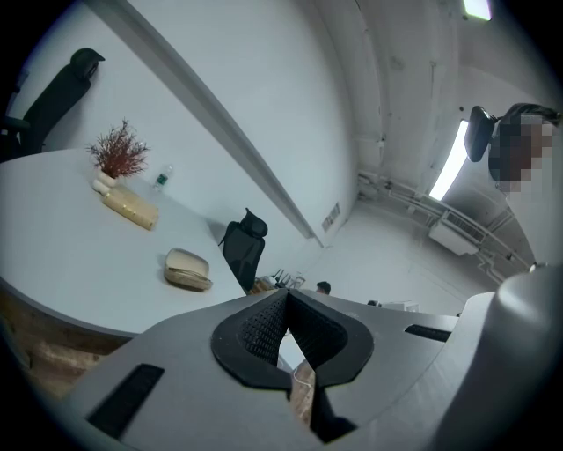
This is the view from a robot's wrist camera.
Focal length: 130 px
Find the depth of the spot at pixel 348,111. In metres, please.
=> 1.408 m.
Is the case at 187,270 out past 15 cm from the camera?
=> Yes.
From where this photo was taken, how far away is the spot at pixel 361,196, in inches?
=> 116.1 in.
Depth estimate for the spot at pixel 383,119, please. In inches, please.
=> 47.9 in.
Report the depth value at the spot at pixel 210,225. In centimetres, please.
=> 115.4 cm.
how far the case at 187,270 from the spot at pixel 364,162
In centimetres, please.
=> 282.7 cm.
